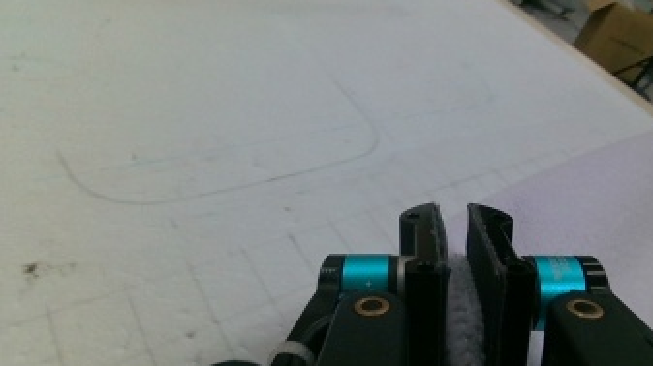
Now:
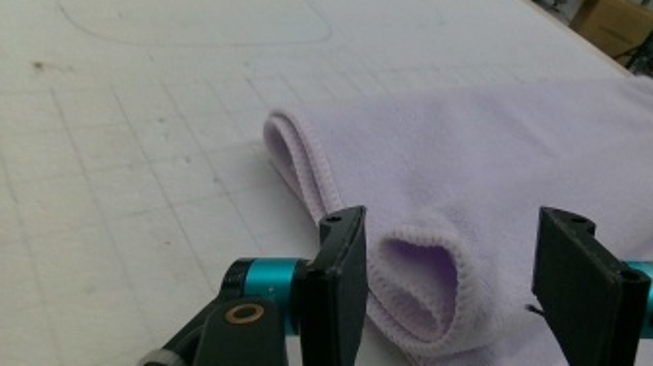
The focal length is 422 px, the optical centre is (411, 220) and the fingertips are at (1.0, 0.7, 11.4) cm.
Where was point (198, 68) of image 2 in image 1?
[231, 229]
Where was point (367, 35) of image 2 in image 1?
[416, 134]
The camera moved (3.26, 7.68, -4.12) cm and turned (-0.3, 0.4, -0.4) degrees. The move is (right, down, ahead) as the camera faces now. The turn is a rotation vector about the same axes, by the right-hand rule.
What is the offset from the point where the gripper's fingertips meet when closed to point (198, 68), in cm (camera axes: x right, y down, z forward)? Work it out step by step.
Match in image 1: (231, 229)
Lens distortion: small
Without the rotation = (231, 229) rotated by (0.3, -0.4, 0.4) degrees = (227, 226)
Parallax in y = 226 - 68 = 158 px
Pixels from centre = 226 - 220 = 6 px
Depth = (focal length · move down - pixels from centre · move ahead) / parallax = (422 · 7.68 - 6 · (-4.12)) / 158 = (3240.96 - (-24.72)) / 158 = 3265.68 / 158 = 20.7 cm
Right of the camera = (x - centre x) · depth / focal length = (198 - 411) · 20.7 / 422 = -10.4 cm
Down from the camera = (y - centre y) · depth / focal length = (68 - 220) · 20.7 / 422 = -7.5 cm
From the fingertips = (right, down, depth) - fingertips = (-10.4, -7.5, 20.7) - (1.0, 0.7, 11.4) = (-11.4, -8.2, 9.3) cm
Is that point where the fingertips would close? no
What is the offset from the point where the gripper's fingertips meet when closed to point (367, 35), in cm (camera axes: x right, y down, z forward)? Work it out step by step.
Match in image 1: (416, 134)
Lens distortion: small
Without the rotation = (416, 134) rotated by (0.3, -0.4, 0.4) degrees = (414, 132)
Parallax in y = 132 - 35 = 97 px
Pixels from centre = 132 - 220 = -88 px
Depth = (focal length · move down - pixels from centre · move ahead) / parallax = (422 · 7.68 - (-88) · (-4.12)) / 97 = (3240.96 - 362.56) / 97 = 2878.4 / 97 = 29.7 cm
Right of the camera = (x - centre x) · depth / focal length = (367 - 411) · 29.7 / 422 = -3.1 cm
Down from the camera = (y - centre y) · depth / focal length = (35 - 220) · 29.7 / 422 = -13.0 cm
From the fingertips = (right, down, depth) - fingertips = (-3.1, -13.0, 29.7) - (1.0, 0.7, 11.4) = (-4.1, -13.7, 18.3) cm
Is that point where the fingertips would close? no
